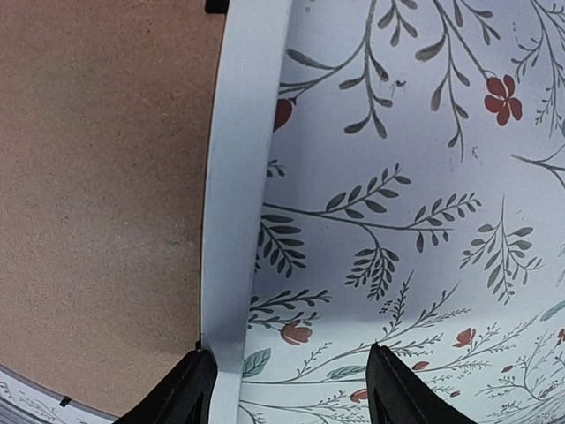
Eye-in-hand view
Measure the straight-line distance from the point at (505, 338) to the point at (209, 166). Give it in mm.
I'd say 161 millimeters.

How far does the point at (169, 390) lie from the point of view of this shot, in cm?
Estimated at 6.7 centimeters.

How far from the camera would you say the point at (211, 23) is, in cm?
The point at (211, 23) sits about 6.6 centimeters away.

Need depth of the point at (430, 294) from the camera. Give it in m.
The point at (430, 294) sits about 0.106 meters away.

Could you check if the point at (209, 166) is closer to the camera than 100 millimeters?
Yes.

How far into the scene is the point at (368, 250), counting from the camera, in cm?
The camera is 9.9 centimeters from the point at (368, 250).

